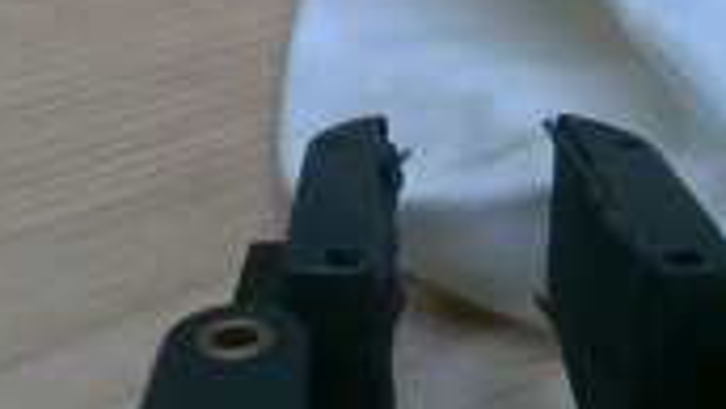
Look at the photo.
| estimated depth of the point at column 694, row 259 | 72 mm |
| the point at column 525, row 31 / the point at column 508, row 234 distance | 31 mm |
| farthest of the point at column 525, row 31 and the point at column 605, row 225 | the point at column 525, row 31 |
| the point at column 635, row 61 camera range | 111 mm |
